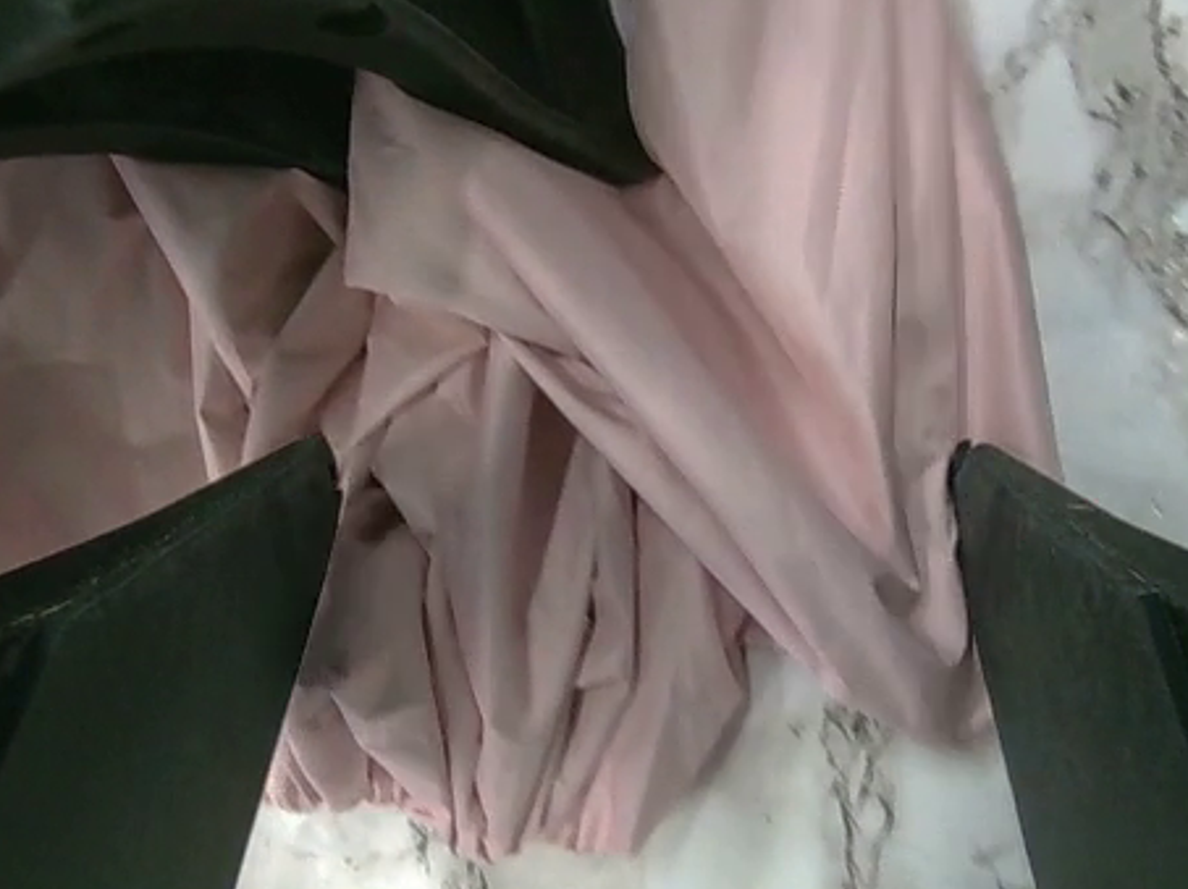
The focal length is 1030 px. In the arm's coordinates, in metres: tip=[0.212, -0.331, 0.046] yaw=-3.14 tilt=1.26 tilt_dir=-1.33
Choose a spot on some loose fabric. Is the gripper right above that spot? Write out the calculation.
Loose fabric: pixel (628, 489)
Spot straight below the gripper: (642, 472)
Gap right in the image ~ -0.009 m
Gap up in the image ~ 0.000 m
Image right, in the arm's axes = (cos(yaw), sin(yaw)) = (cos(-3.14), sin(-3.14)) = (-1.000, -0.002)
Image up, in the arm's axes = (-sin(yaw), cos(yaw)) = (0.002, -1.000)
Move = gap right * image right + gap up * image up = -0.009 * (-1.000, -0.002) + 0.000 * (0.002, -1.000) = (0.009, 0.000) m
Goal = tip + move = (0.212, -0.331) + (0.009, 0.000) = (0.221, -0.331) m
Distance to move = sqrt(0.009**2 + 0.000**2) = 0.009 m
Lined up (within 0.02 m)? 0.009 < 0.02, so yes
